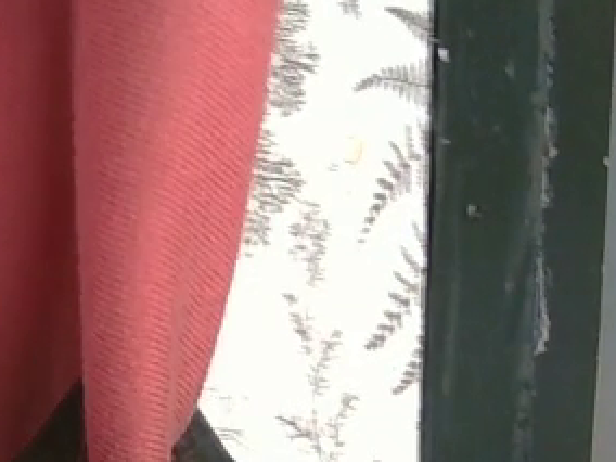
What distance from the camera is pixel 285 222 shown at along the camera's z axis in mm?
220

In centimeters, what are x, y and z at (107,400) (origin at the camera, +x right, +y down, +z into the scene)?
(-2.4, 2.0, 9.9)

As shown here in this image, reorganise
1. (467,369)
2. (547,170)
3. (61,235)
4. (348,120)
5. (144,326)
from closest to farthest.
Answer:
(144,326), (61,235), (348,120), (467,369), (547,170)

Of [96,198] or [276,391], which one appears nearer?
[96,198]

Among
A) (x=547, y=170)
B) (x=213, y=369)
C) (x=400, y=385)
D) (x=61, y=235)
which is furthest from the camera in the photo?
(x=547, y=170)

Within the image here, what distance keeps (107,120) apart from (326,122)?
131 mm

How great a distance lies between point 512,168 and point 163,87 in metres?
0.223

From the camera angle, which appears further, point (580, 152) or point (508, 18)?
point (580, 152)

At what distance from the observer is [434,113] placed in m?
0.277

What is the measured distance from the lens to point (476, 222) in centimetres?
29.4

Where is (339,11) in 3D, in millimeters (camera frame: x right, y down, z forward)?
(7, -58, 236)

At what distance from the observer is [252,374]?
0.693ft

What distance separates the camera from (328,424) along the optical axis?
0.234 m

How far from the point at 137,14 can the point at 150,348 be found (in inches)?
1.63

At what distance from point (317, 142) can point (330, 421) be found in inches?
2.97

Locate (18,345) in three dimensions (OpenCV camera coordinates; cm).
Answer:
(-4.9, 2.0, 14.0)

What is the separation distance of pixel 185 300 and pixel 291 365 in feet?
0.380

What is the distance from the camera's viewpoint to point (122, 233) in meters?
0.105

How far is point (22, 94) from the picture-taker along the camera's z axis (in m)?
0.142

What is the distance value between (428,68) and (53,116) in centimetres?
15.1

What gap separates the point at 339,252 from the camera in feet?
0.780

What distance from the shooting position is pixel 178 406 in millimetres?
108

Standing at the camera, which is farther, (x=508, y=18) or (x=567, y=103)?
(x=567, y=103)
